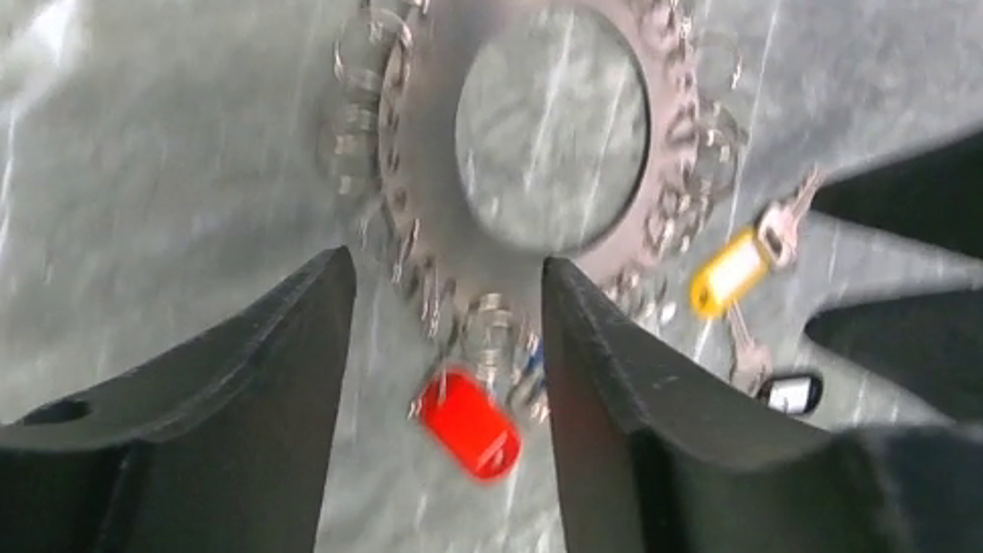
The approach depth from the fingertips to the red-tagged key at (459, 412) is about 1 in.
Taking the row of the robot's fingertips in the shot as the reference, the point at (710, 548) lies below it.
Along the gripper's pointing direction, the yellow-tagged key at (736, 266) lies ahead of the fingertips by 4 in.
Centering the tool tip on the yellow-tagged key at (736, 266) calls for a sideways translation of 4 in to the right.
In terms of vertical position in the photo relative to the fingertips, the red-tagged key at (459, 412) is further down.
